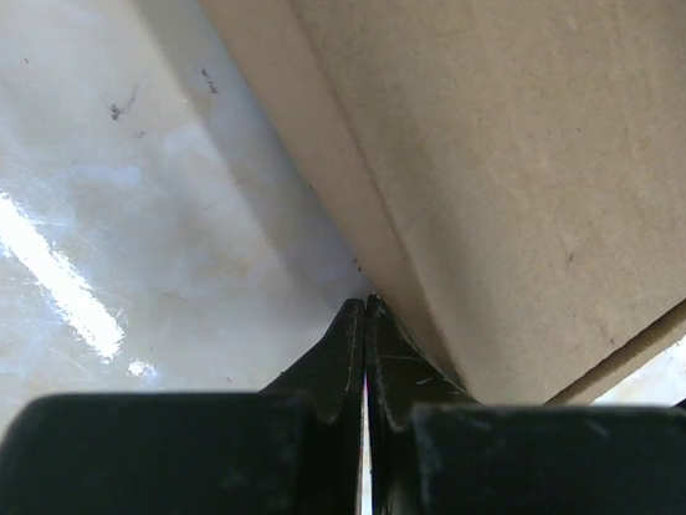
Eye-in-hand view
1. Using depth, how far is the surface at (604, 381) from the surface at (505, 278), in cm?
3.9 cm
2. Using depth, how far is the surface at (329, 255) from the surface at (542, 81), in cm?
7.8 cm
3. Using depth, how far is the surface at (210, 131) from the surface at (572, 62), in cm?
8.6 cm
4. Okay, the surface at (329, 255) versus the surface at (572, 62): which one's closer to the camera?
The surface at (572, 62)
5. Can you tell if the surface at (505, 278) is closer to the camera than the surface at (210, 131)? (yes/no)
Yes
6. For this image, is the surface at (604, 381) less than 20 cm away from the camera? (yes/no)
Yes
7. Please report the distance between the lens and the surface at (543, 139). Measure in cm.
8.7 cm
8. Determine whether the surface at (542, 81) is positioned at a distance of less than 5 cm from the camera. (yes/no)
No
